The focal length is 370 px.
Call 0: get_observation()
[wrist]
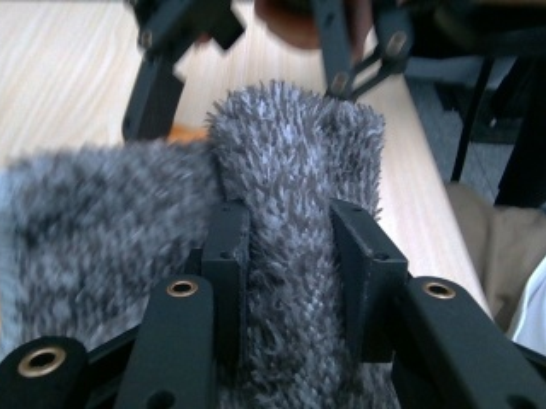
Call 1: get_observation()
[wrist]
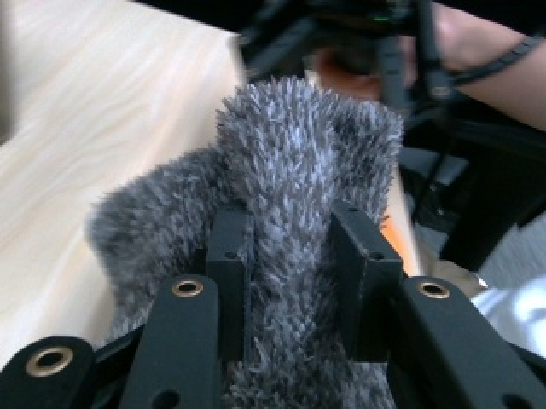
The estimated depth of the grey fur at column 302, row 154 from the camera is 108 mm.
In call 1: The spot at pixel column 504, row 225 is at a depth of 494 mm.
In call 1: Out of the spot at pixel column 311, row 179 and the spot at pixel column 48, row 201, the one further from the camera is the spot at pixel column 48, row 201.
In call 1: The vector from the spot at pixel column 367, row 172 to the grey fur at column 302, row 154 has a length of 28 mm.
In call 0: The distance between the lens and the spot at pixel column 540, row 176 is 434 mm.
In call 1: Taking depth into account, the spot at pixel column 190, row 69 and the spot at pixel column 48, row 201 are 216 mm apart.
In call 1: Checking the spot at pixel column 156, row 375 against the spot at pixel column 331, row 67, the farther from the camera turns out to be the spot at pixel column 331, row 67.
